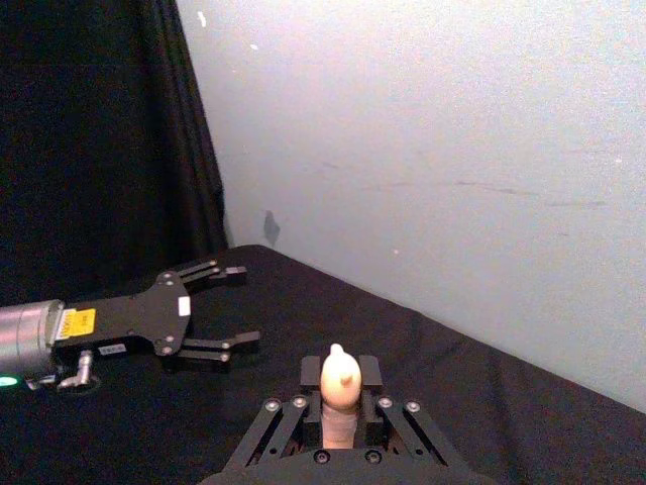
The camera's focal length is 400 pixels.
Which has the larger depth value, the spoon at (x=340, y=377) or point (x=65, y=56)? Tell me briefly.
Of the spoon at (x=340, y=377) and point (x=65, y=56), the one with the larger depth is point (x=65, y=56).
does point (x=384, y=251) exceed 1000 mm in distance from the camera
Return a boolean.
false
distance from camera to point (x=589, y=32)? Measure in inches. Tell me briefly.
Point (x=589, y=32) has a depth from the camera of 11.4 in.
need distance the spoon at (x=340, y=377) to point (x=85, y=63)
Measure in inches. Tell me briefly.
The distance of the spoon at (x=340, y=377) from point (x=85, y=63) is about 35.0 in.
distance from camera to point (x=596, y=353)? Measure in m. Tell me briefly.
Seen from the camera, point (x=596, y=353) lies at a depth of 0.356 m.
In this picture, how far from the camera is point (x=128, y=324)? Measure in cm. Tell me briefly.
The range from the camera to point (x=128, y=324) is 30.0 cm.
